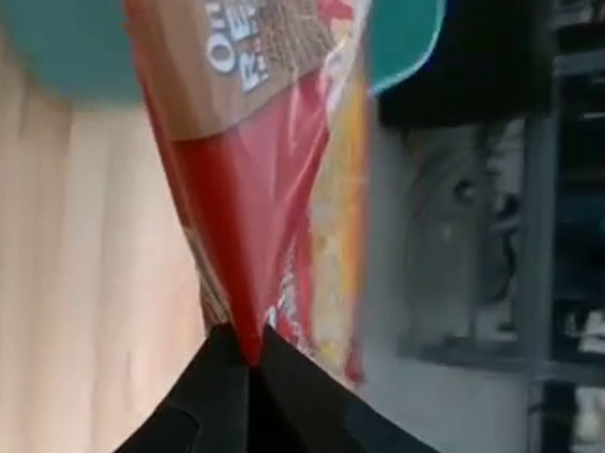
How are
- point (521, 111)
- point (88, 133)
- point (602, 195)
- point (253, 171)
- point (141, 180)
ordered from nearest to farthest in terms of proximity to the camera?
point (253, 171)
point (88, 133)
point (141, 180)
point (521, 111)
point (602, 195)

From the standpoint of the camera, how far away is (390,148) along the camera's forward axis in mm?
2506

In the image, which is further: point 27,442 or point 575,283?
point 575,283

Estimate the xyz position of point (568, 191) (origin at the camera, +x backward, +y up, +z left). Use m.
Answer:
(-2.517, 0.128, -0.984)

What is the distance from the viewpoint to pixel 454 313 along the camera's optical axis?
3.127 metres

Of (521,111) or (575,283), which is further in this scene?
(575,283)

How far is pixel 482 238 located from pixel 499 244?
0.245ft

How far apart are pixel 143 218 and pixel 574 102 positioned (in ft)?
7.805

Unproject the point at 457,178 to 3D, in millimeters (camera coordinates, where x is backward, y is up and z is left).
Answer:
(-2913, 212, -678)

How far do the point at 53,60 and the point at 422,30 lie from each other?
168 millimetres

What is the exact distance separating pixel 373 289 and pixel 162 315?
84.34 inches

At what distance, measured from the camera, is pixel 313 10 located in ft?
0.327

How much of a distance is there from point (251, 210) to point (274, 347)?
0.071 feet

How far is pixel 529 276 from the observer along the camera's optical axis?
100.51 inches

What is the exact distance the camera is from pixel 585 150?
7.993ft

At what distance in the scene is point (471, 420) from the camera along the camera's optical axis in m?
3.411

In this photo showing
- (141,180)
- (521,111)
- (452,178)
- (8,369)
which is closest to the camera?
(8,369)

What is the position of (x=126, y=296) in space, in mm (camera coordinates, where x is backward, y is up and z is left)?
(-291, -35, 88)

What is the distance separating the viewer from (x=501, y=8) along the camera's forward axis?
213.3cm

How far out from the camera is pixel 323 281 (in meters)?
0.119

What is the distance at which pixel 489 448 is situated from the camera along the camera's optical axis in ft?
12.197

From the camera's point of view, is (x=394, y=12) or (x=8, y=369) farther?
(x=394, y=12)

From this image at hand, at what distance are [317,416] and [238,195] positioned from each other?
0.034 m
